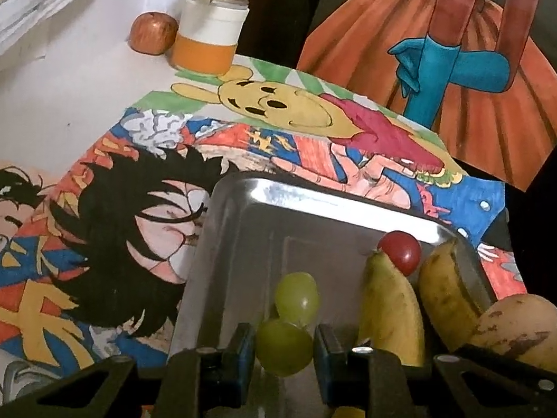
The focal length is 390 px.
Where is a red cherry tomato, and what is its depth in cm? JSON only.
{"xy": [402, 249], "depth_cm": 24.4}
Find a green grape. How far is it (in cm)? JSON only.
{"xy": [284, 347], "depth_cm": 14.4}
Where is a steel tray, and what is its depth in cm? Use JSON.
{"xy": [259, 211], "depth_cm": 26.9}
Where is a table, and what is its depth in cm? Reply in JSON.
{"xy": [69, 121], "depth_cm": 29.0}
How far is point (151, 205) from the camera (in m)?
0.24
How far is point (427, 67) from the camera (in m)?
0.68
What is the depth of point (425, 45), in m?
0.65
